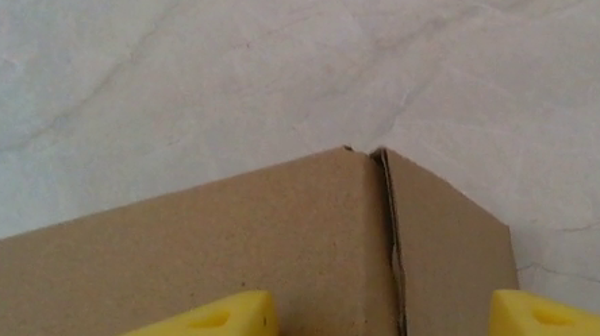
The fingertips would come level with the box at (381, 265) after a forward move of 0.5in.
